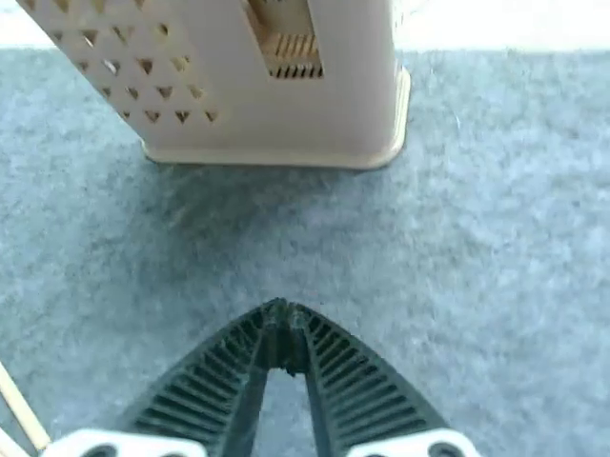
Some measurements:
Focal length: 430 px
**Range to the surface at (487, 411)? In cm, please. Answer in JSON.**
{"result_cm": 15}

**I need the depth offset of the surface at (405, 181) relative to the surface at (209, 53), please. In cm, please. Answer in JSON.**
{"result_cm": 4}

**Tell me which of the surface at (564, 197) and the surface at (384, 19) sits nearer to the lens. Answer in JSON.**
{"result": "surface at (384, 19)"}

**Give an estimate of the distance between the surface at (384, 19) and the surface at (326, 280). In cm, please. Answer in JSON.**
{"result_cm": 10}

**what is distance between the surface at (552, 206) and the surface at (405, 181)
In cm, please. Answer in JSON.**
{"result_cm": 6}

